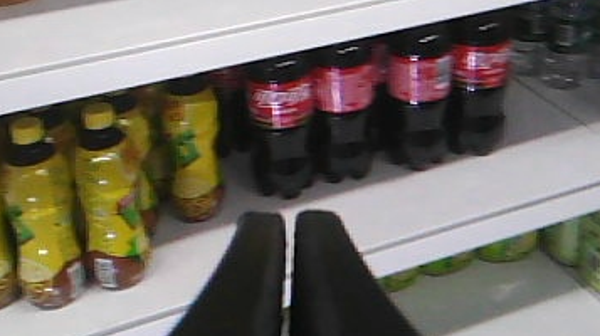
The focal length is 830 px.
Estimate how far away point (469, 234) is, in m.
0.966
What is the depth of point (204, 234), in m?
0.961
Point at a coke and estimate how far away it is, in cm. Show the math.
Pixel: (278, 83)
Edge pixels: (252, 126), (308, 126)
Span in pixels = 308 − 252 = 56 px
Actual span ≈ 6.5 cm
Depth = focal length × actual span / span in pixels = 830 × 6.5 / 56 = 96.3 cm
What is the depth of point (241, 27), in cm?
76.4
